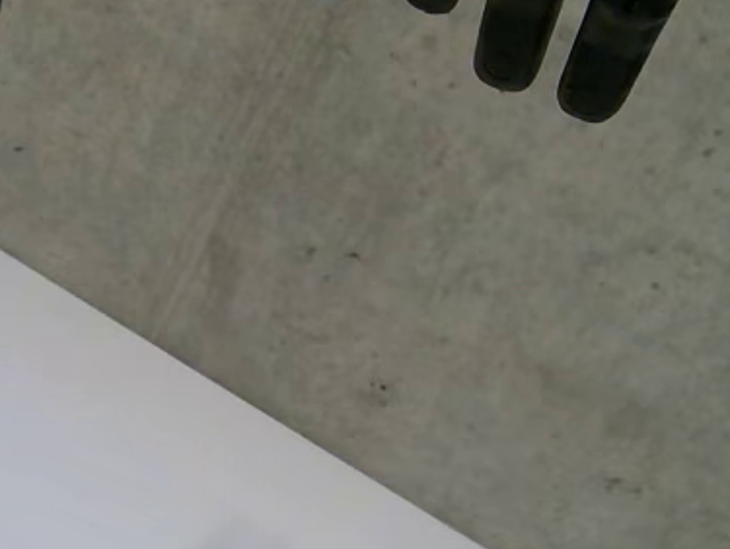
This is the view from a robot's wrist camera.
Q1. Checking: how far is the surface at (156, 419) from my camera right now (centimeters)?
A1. 57.5

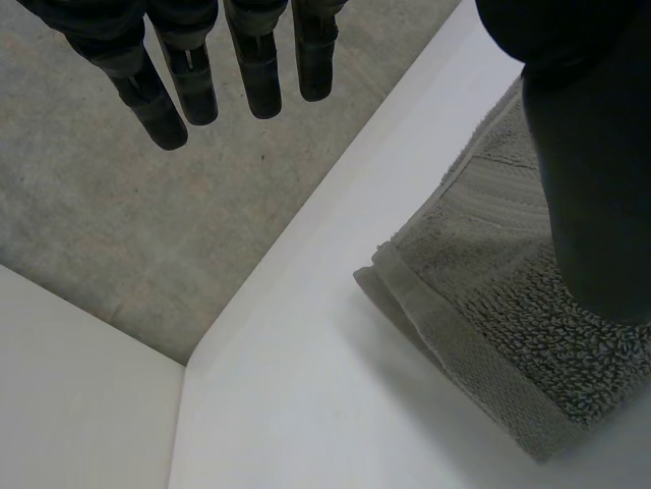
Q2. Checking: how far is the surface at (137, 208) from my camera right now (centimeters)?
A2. 60.7

